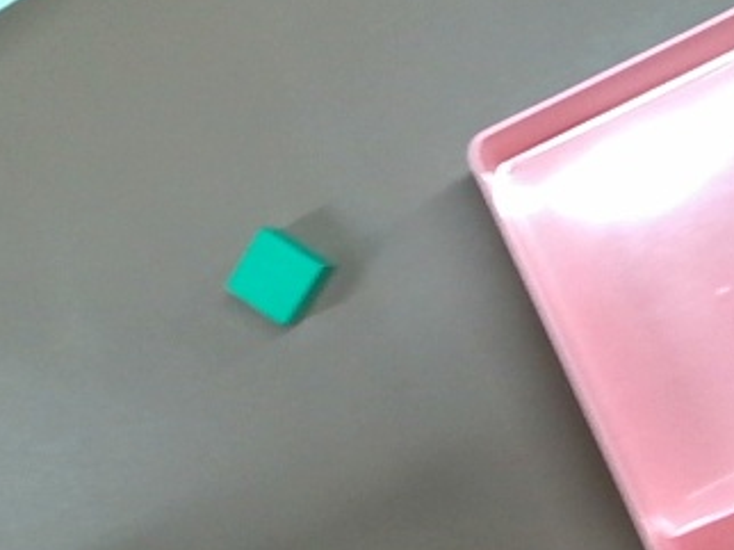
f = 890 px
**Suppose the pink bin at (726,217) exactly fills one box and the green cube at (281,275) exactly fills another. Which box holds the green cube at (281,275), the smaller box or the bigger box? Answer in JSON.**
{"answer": "the smaller box"}

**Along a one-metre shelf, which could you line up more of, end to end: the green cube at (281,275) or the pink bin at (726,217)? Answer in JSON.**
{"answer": "the green cube"}

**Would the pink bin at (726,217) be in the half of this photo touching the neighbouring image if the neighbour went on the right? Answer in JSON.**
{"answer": "yes"}

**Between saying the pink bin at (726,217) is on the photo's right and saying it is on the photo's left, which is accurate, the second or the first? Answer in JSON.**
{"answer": "the first"}

